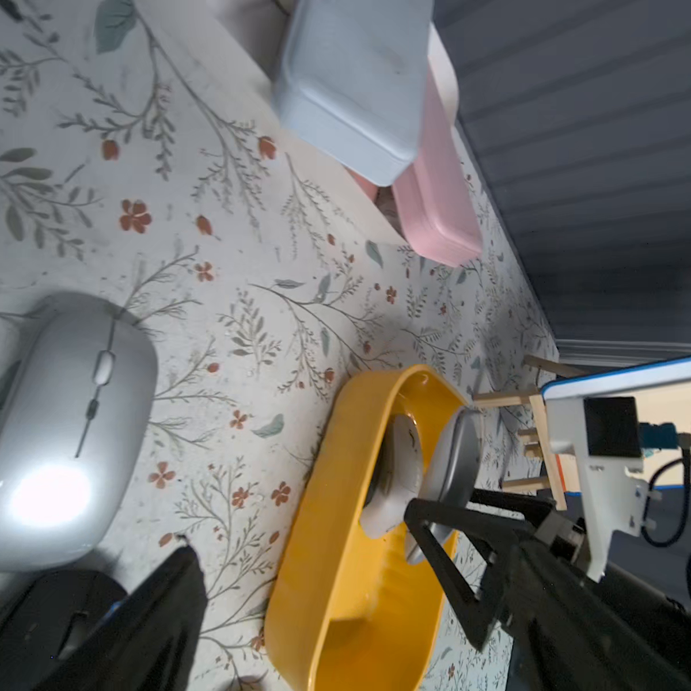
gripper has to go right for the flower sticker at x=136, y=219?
nope

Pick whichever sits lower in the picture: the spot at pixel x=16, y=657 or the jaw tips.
the spot at pixel x=16, y=657

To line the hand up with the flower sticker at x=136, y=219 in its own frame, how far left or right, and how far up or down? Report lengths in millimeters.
114 mm to the left, 51 mm up

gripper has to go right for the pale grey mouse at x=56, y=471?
nope

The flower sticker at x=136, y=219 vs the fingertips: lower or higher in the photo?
higher

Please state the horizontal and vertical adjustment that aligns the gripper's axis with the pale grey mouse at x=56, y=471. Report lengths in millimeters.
127 mm to the left, 32 mm down

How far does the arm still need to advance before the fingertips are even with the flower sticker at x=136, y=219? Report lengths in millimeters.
approximately 150 mm

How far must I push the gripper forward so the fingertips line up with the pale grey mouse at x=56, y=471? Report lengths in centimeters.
approximately 6.4 cm

